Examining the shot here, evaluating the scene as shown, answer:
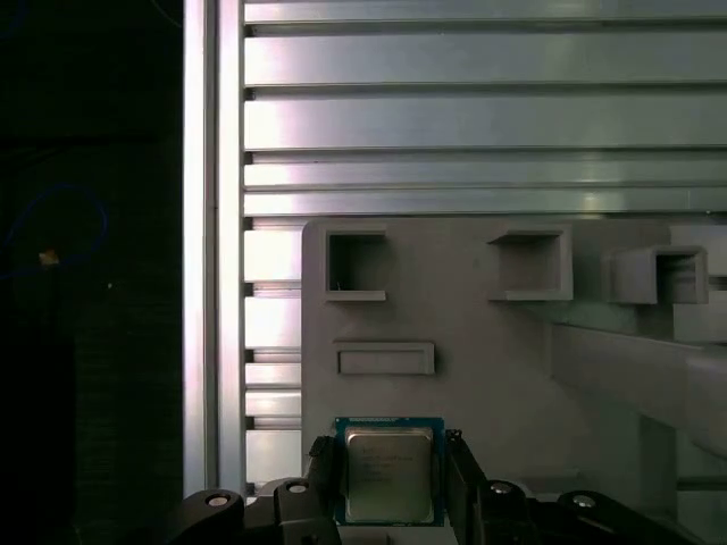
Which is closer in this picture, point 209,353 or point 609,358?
point 609,358

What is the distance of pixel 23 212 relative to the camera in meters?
1.132

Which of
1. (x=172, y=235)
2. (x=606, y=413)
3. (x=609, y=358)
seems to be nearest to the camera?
(x=609, y=358)

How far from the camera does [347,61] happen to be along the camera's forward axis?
0.900 feet

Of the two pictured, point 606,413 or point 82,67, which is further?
point 82,67

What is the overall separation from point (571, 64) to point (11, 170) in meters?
1.281

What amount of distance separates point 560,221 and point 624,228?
3.7 cm

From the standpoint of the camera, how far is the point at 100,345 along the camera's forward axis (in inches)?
44.08

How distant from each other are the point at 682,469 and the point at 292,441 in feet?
0.766

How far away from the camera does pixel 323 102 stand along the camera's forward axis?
0.897 ft

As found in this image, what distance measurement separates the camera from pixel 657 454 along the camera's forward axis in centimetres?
26.0

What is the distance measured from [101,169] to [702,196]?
4.111ft

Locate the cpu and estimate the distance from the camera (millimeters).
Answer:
(389, 470), 148 millimeters

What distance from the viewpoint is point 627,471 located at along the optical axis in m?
0.259

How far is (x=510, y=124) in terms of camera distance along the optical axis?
0.272m

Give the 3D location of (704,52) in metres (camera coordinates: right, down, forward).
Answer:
(0.209, -0.138, 0.273)

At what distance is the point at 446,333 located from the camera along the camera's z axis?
26.1 centimetres

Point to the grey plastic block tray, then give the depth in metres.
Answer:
(500,342), 0.261 metres

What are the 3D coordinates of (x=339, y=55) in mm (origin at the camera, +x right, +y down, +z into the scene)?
(-15, -137, 274)
